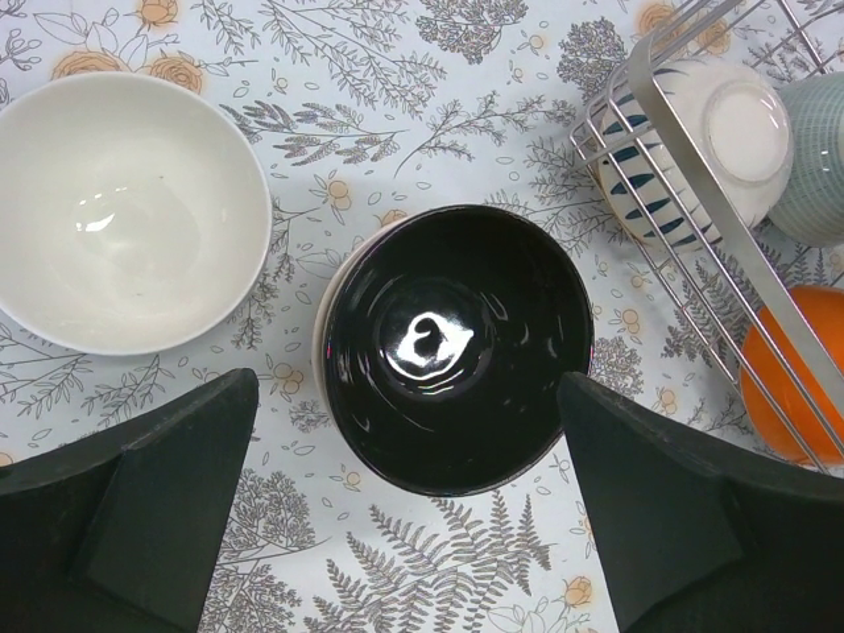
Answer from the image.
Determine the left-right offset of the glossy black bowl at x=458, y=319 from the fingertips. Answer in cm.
right by 2.3 centimeters

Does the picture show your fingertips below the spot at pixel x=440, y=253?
yes

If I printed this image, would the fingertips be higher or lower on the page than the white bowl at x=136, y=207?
lower

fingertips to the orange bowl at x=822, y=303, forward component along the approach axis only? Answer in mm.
123 millimeters

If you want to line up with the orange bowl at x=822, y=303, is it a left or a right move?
right

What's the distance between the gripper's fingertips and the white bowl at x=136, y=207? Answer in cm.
18.7 centimeters

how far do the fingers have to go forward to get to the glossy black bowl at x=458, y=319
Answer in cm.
7.4 centimeters

